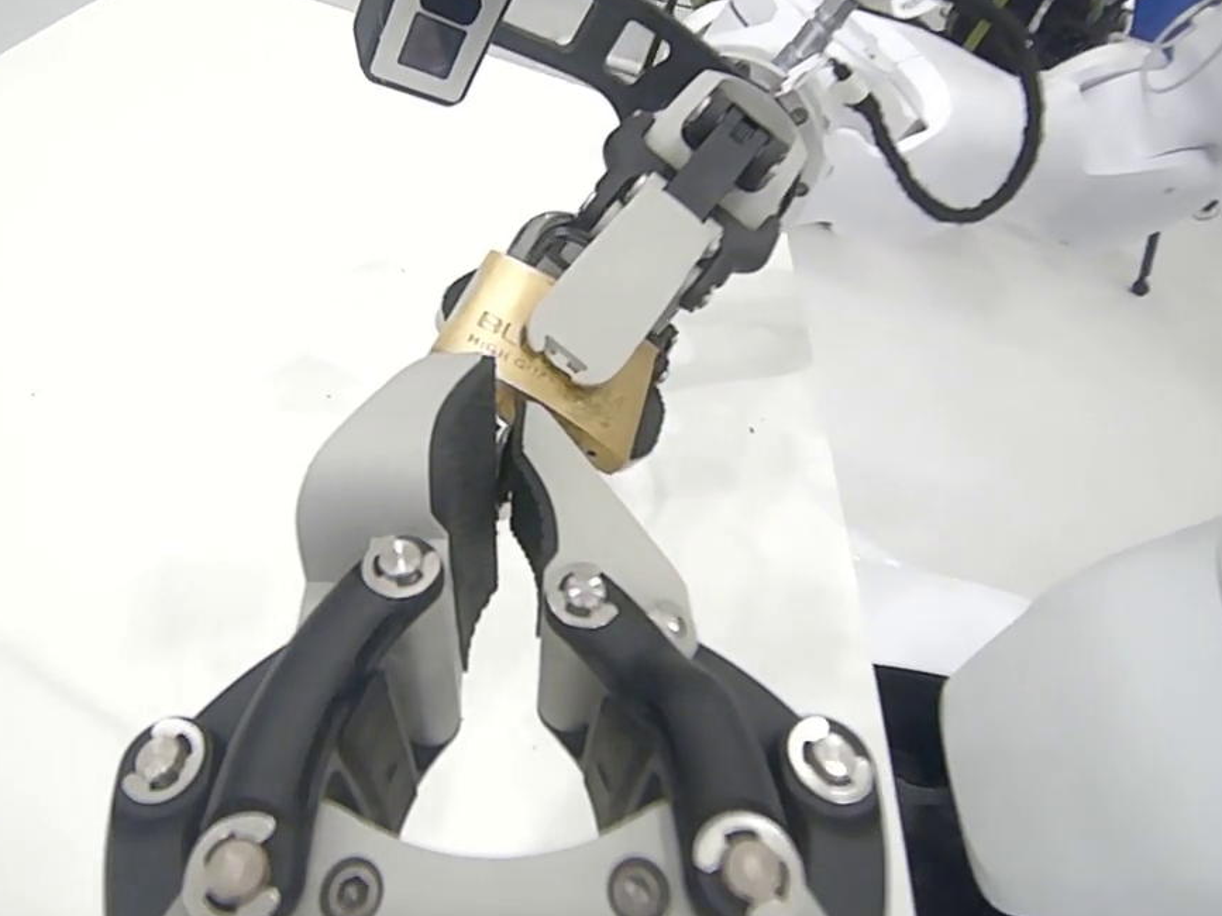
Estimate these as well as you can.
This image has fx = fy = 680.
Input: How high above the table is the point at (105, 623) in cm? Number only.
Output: 0
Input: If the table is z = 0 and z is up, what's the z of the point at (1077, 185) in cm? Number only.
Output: 14
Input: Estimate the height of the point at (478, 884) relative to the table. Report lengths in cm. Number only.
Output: 19
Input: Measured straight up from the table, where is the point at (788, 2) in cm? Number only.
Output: 20
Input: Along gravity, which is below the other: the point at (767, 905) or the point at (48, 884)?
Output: point at (48, 884)
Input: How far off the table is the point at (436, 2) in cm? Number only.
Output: 19
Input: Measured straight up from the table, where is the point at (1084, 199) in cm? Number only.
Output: 14
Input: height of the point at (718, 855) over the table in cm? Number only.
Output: 20
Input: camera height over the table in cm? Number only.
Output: 26
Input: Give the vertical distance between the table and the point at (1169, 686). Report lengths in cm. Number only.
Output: 5
